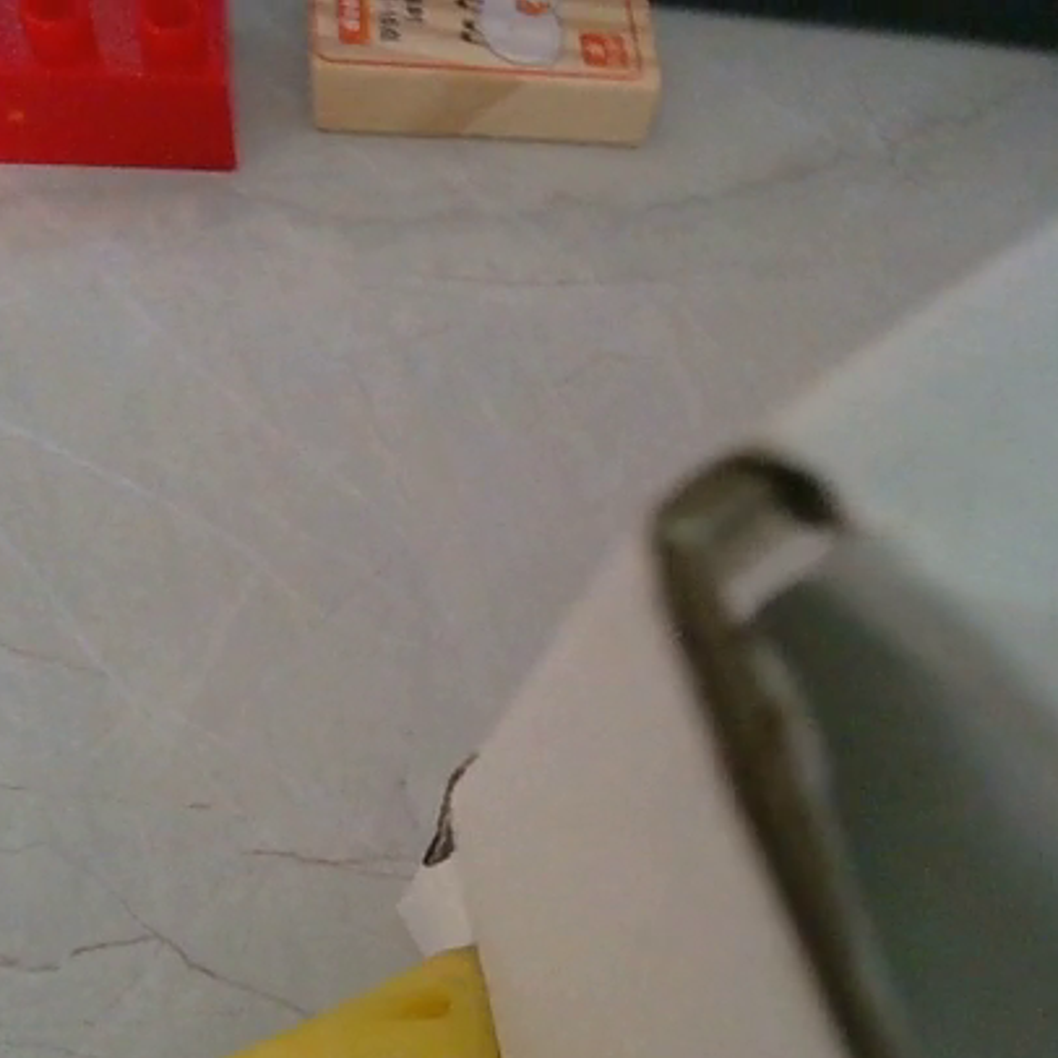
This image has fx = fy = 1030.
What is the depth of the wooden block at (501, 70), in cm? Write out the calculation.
Physical span ≈ 5.9 cm
Edges: (314, 70), (657, 70)
Apparent span = 657 - 314 = 343 px
Distance = focal length × physical span / apparent span = 1030 × 5.9 / 343 = 17.7 cm
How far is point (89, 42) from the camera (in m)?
0.150
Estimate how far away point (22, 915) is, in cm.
13.0
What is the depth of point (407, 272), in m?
0.171
